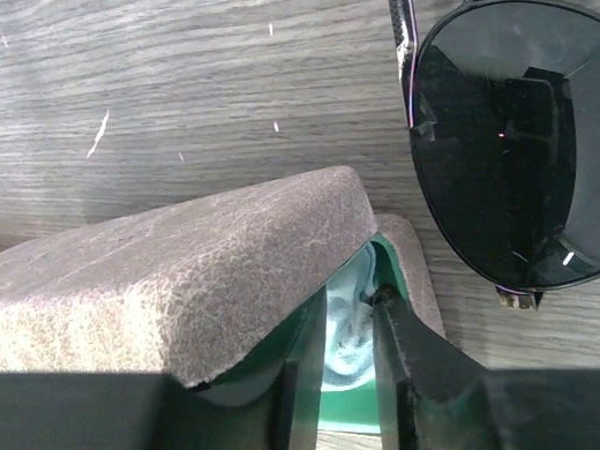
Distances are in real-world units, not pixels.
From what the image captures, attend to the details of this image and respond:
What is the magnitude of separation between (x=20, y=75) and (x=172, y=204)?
92 mm

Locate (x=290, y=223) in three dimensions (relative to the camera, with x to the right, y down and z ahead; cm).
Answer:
(-0.2, 0.0, 9.8)

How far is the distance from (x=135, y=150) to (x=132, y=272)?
0.108m

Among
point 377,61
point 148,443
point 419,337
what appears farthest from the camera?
point 377,61

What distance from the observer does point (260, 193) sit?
0.131 m

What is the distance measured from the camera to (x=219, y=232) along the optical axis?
10.0 centimetres

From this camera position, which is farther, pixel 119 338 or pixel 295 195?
pixel 295 195

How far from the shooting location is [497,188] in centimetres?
10.2

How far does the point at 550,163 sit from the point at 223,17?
0.332ft

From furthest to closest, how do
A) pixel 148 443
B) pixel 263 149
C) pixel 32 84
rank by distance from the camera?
pixel 32 84, pixel 263 149, pixel 148 443

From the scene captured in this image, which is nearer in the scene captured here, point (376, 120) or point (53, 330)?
point (53, 330)

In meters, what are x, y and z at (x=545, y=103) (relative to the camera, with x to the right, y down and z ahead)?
(0.049, -0.024, 0.094)

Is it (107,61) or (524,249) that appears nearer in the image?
(524,249)

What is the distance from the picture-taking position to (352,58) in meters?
0.130

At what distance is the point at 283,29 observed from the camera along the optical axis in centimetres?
13.9

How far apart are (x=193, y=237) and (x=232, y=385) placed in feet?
0.126

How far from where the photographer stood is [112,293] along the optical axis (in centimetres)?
8.4

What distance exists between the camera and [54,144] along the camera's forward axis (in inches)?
8.50

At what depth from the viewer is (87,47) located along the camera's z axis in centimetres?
18.5

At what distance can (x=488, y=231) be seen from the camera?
0.345 ft

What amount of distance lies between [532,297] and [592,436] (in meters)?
0.084

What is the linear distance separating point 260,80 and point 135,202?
0.080 meters

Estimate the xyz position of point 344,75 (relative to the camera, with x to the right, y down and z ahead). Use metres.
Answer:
(0.012, -0.040, 0.133)
